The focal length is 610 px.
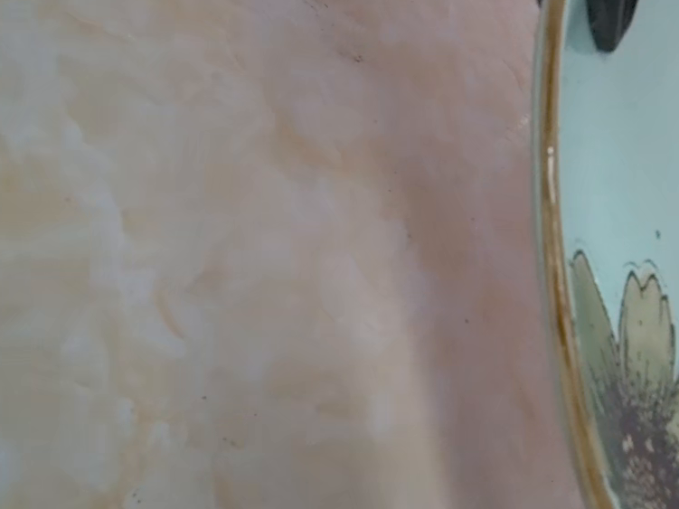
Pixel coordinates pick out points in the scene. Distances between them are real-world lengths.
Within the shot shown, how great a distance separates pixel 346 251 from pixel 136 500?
116 mm

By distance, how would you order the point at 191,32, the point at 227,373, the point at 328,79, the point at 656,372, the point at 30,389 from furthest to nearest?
the point at 328,79 → the point at 191,32 → the point at 227,373 → the point at 30,389 → the point at 656,372

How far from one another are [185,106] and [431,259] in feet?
0.384

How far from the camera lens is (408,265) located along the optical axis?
282 millimetres

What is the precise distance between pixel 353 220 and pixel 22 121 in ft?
0.379

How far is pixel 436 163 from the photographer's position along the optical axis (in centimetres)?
32.4

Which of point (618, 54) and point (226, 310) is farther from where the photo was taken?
point (226, 310)

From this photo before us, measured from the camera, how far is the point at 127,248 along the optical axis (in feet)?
0.740

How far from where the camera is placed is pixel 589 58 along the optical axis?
12.3 cm

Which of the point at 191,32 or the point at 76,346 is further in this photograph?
the point at 191,32

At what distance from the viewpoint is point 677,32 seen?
0.501 feet

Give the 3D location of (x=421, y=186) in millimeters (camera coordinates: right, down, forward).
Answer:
(43, -32, 310)

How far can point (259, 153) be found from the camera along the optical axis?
268mm

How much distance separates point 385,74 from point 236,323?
0.164 m

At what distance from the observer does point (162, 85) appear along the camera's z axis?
26.0 centimetres

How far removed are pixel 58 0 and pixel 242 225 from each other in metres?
0.095

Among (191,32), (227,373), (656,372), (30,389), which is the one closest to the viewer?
(656,372)

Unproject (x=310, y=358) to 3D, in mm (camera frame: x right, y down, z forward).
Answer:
(-8, 36, 238)

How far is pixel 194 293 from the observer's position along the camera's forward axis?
22.9 cm

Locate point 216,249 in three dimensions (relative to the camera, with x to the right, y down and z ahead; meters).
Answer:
(-0.040, -0.001, 0.240)

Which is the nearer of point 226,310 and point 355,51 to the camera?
point 226,310

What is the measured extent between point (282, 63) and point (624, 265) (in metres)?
0.208

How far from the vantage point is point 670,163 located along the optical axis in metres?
0.148
